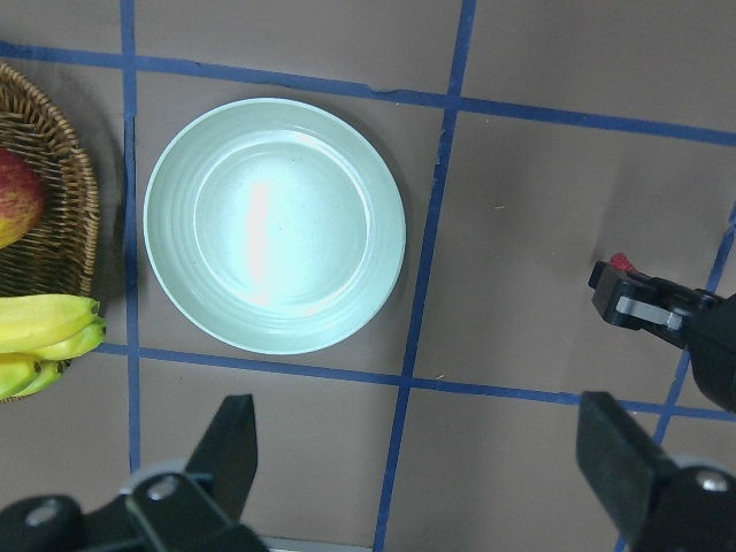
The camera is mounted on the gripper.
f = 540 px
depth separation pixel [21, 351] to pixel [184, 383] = 9.8 cm
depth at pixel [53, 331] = 35.8 cm
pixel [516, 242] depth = 43.5 cm
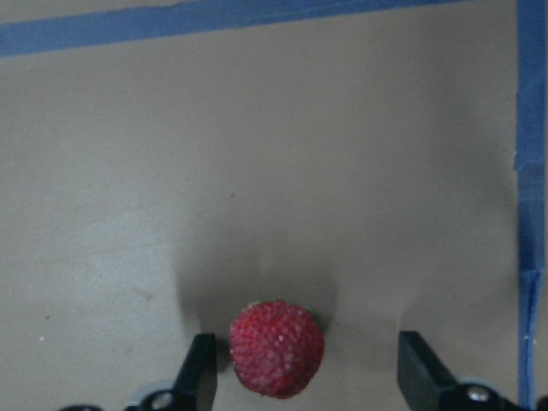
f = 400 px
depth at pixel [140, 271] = 14.3 cm
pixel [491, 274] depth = 14.7 cm
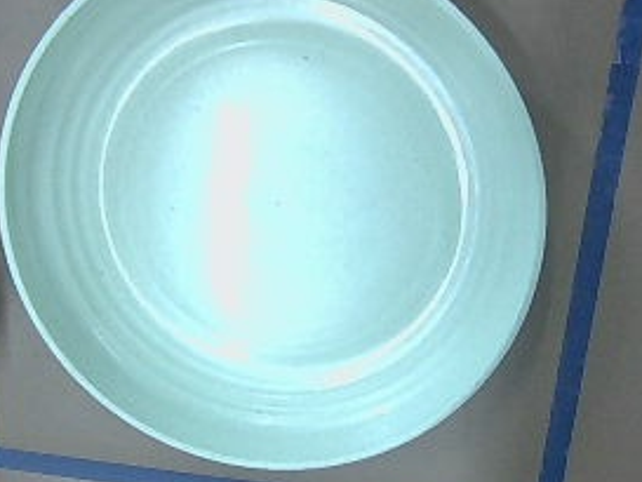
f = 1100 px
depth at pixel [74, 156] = 41.1 cm
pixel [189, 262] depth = 42.2 cm
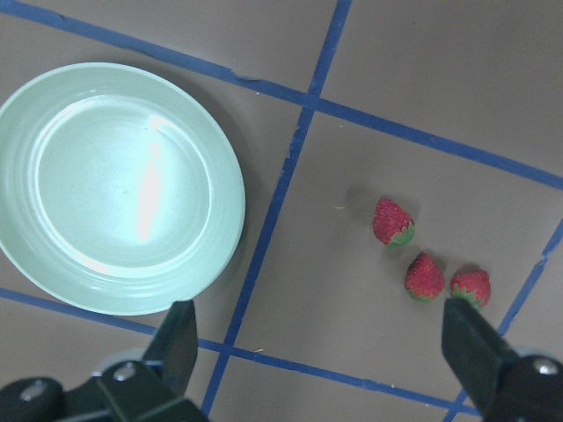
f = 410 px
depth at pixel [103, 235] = 33.7 cm
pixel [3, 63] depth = 29.9 cm
